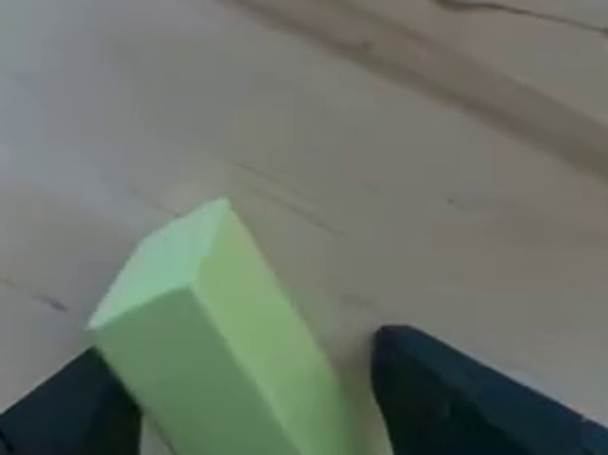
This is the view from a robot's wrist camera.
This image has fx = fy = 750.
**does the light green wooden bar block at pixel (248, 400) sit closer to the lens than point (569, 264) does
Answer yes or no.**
Yes

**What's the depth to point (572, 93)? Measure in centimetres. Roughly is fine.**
10cm

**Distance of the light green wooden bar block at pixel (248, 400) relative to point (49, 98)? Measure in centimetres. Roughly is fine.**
5cm

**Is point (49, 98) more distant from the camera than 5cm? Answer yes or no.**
Yes

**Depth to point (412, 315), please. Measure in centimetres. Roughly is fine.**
11cm

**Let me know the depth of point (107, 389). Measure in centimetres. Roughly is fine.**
8cm

